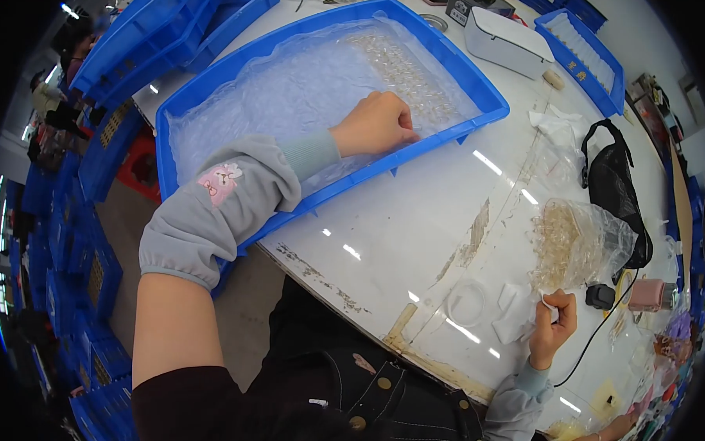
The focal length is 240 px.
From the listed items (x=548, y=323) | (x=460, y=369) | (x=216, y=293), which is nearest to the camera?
(x=548, y=323)

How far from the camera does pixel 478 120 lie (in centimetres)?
28.3

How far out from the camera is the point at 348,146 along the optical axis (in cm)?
25.3

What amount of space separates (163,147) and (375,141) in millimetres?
376

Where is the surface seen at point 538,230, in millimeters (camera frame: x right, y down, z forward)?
(315, 13, 318)

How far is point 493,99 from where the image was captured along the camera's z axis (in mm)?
294

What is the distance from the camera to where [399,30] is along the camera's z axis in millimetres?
360

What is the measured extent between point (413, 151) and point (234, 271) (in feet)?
3.338

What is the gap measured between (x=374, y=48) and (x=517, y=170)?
1.155 feet

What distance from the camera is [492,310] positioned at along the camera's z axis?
0.307 metres

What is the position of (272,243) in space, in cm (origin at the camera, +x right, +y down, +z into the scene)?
(-12.1, 3.4, 34.8)

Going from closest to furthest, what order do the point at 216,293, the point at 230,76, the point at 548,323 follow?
the point at 548,323, the point at 230,76, the point at 216,293

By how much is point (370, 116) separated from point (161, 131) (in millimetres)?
393

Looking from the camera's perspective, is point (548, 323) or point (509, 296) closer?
point (548, 323)

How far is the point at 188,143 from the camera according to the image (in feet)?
1.227

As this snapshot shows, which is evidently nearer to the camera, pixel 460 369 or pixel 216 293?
pixel 460 369

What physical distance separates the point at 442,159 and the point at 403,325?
258 mm

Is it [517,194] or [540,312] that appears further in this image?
[517,194]

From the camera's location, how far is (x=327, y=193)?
278 millimetres

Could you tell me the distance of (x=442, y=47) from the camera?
1.063 ft

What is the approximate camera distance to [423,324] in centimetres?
31.3

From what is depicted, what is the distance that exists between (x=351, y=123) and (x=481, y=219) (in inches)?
9.31

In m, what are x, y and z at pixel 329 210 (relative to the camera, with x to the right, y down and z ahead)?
(-0.033, -0.015, 0.349)
